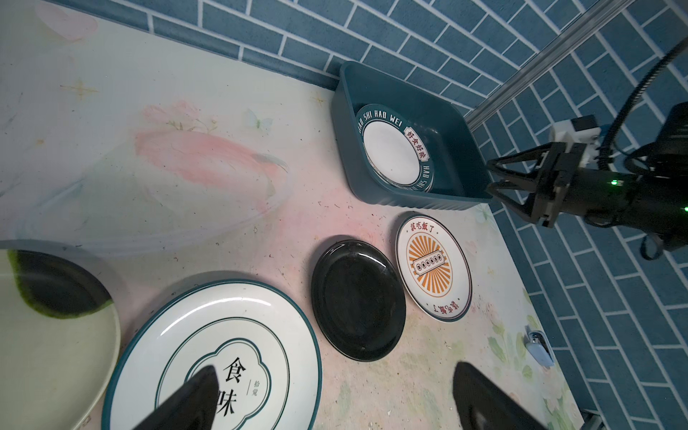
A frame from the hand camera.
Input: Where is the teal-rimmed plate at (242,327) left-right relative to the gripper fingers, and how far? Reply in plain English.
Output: Best guess: 9.7 cm to the left.
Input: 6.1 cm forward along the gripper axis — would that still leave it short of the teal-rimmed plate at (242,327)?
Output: yes
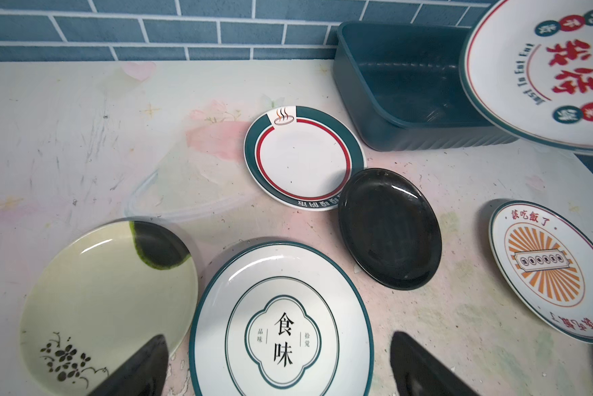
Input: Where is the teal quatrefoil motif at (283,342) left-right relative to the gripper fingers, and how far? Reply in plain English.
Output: Best guess: 0.8 cm to the right.
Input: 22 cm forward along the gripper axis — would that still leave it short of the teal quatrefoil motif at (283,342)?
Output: no
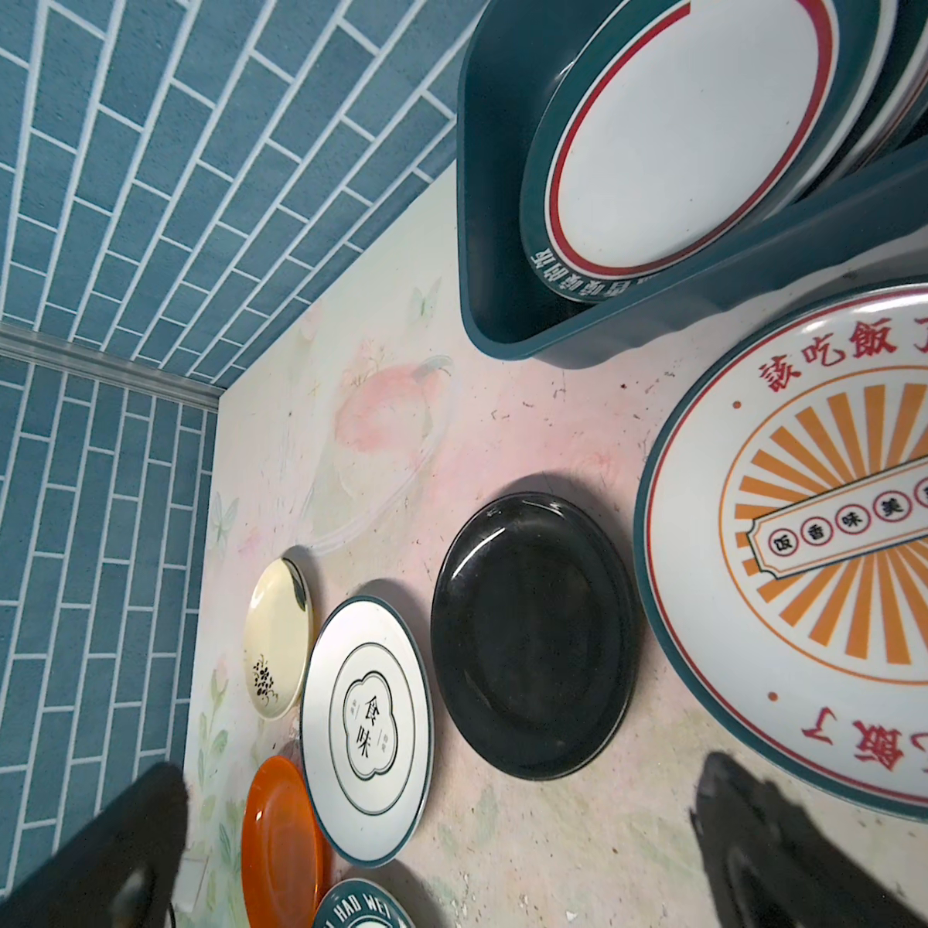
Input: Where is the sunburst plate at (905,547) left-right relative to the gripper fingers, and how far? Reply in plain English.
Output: Best guess: 18.3 cm to the right.
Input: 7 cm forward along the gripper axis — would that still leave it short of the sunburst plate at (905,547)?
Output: yes
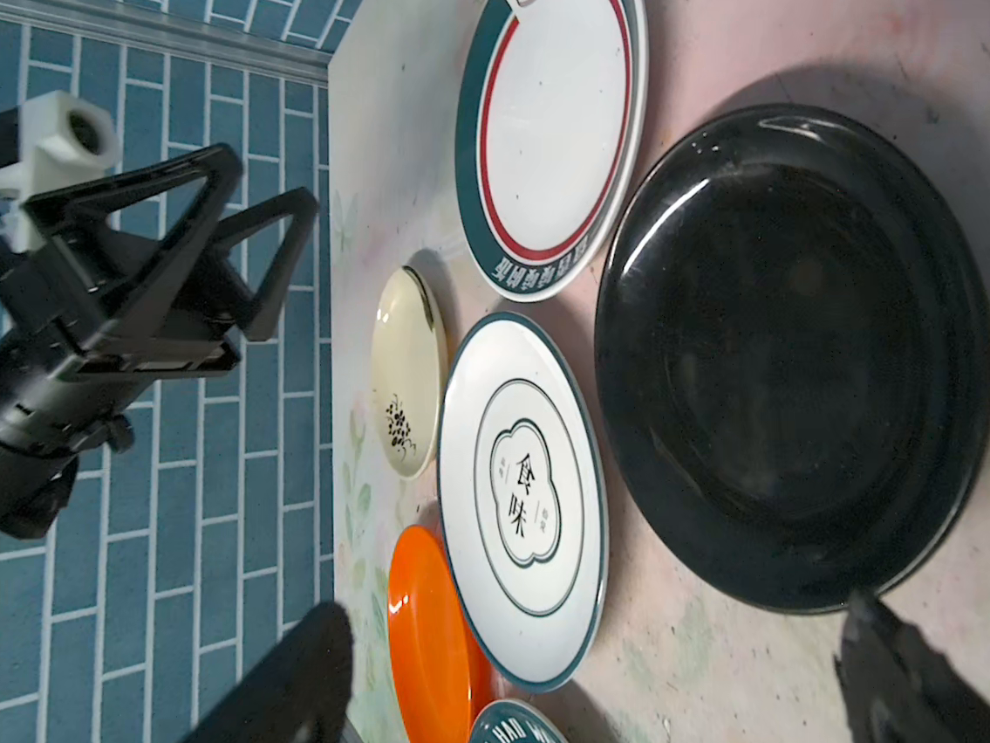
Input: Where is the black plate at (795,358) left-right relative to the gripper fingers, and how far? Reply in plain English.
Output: Best guess: 7.1 cm to the right.
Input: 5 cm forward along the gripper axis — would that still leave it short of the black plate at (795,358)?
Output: yes
